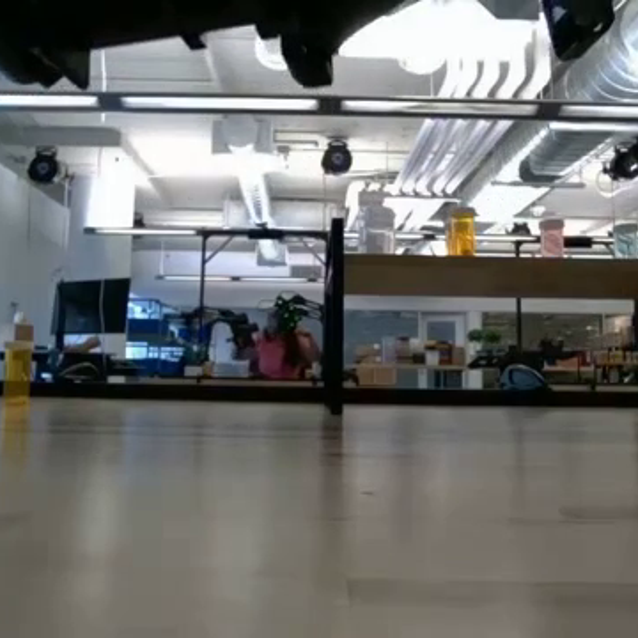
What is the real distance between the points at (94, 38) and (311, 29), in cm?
11.8
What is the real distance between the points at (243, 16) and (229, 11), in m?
0.008
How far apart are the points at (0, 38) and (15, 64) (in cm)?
2.4
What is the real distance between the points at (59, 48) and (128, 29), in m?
0.037
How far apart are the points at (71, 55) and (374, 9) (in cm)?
16.4
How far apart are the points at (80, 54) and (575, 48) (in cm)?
29.3
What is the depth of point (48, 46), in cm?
29.4
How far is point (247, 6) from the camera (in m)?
0.284
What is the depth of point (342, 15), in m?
0.318
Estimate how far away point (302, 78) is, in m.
0.371
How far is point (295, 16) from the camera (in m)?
0.318
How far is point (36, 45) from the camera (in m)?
0.299
